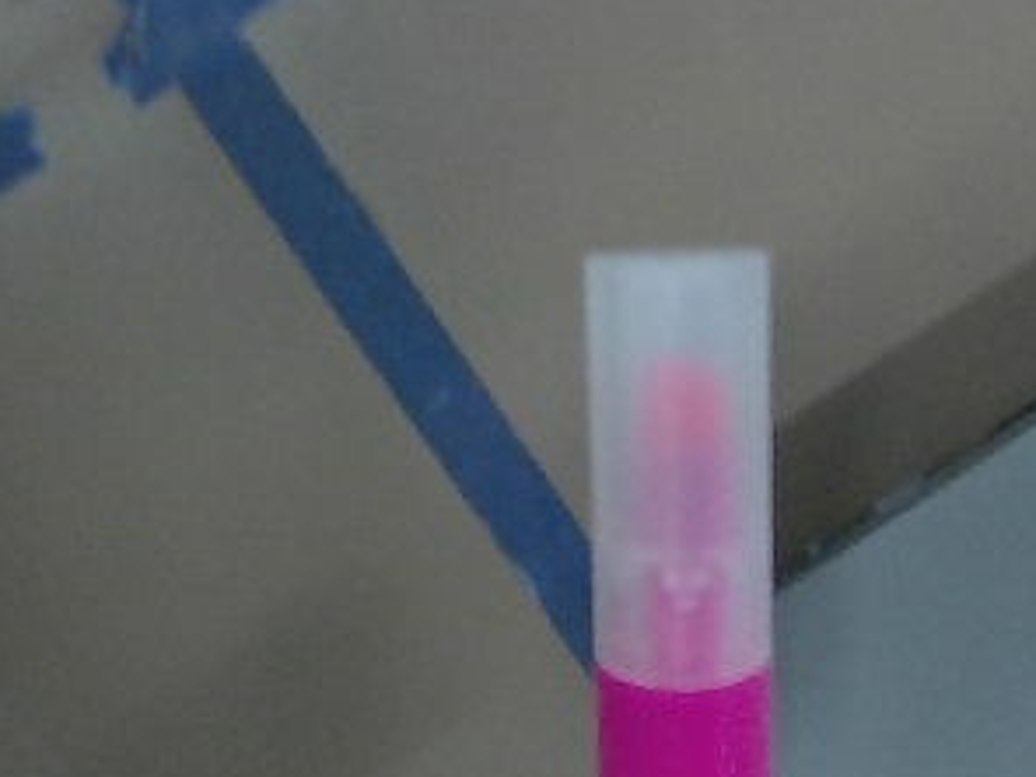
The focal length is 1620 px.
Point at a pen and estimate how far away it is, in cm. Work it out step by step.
Position in the image: (673, 316)
Opposite edges: (599, 765), (767, 764)
Size in the image = √((767 - 599)² + (765 - 764)²) = 168 px
True size ≈ 1.5 cm
Distance from the camera = focal length · true size / size in the image = 1620 · 1.5 / 168 = 14.5 cm
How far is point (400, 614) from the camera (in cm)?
20.7
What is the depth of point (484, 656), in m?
0.21
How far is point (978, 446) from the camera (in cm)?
21.3
